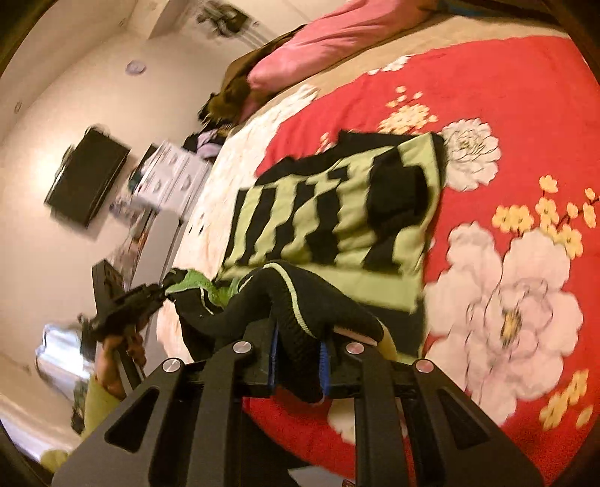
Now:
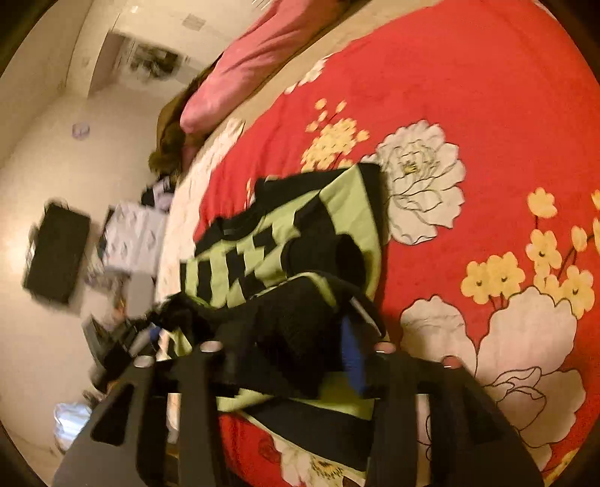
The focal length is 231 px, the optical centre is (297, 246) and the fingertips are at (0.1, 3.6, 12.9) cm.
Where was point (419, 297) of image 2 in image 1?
[463, 222]
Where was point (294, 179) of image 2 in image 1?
[374, 135]
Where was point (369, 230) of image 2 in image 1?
[433, 175]
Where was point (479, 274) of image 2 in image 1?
[504, 214]
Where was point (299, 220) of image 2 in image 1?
[378, 161]
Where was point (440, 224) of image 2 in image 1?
[480, 182]
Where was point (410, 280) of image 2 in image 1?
[457, 211]
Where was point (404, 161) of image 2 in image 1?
[461, 141]
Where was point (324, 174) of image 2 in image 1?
[400, 137]
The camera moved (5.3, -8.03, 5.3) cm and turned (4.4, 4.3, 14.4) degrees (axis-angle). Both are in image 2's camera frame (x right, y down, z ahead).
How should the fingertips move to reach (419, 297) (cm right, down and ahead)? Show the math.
Same point in image 1: (463, 222)
Lens distortion: too large to triangulate
Estimated depth ≈ 13.9 cm
Right of the camera ≈ 8.3 cm
Down from the camera ≈ 3.5 cm
From the fingertips = (right, down, depth) - fingertips = (8.3, 3.5, 13.9) - (0.1, 3.6, 12.9) = (8.2, -0.1, 1.0) cm
Between the fingers? no
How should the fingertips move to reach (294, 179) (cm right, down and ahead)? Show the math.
Same point in image 1: (374, 135)
Lens distortion: too large to triangulate
Estimated depth ≈ 26.0 cm
Right of the camera ≈ -0.4 cm
Down from the camera ≈ -7.8 cm
From the fingertips = (right, down, depth) - fingertips = (-0.4, -7.8, 26.0) - (0.1, 3.6, 12.9) = (-0.5, -11.4, 13.1) cm
Between the fingers? no
